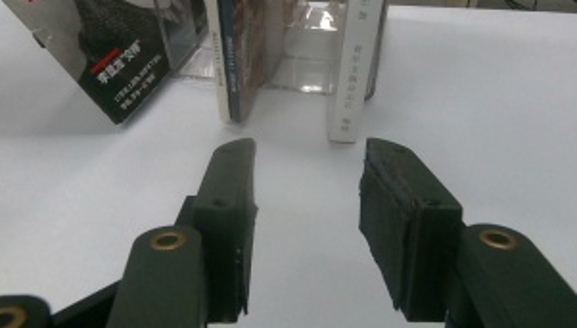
Question: Find the distance between the dark book @ (236, 20) and the camera. Round it.
Answer: about 23 centimeters

Question: Which sits further from the lens, the surface at (77, 68) or the pale book @ (359, 29)?
Answer: the surface at (77, 68)

Question: When you look at this picture and think about how far things are from the camera, which would you say is nearer, the surface at (443, 131) or the surface at (313, 81)?
Answer: the surface at (443, 131)

Question: Say the depth of the surface at (353, 194). Round it.
Answer: about 24 centimeters

Question: quick check: the surface at (439, 58) or the surface at (415, 217) closer to cam?
Answer: the surface at (415, 217)

Question: Compute the norm of the vector from the pale book @ (359, 29) to the dark book @ (236, 20). Round it.
Answer: about 7 centimeters

Question: Depth estimate for the surface at (399, 188), please. Round it.
Answer: about 8 centimeters

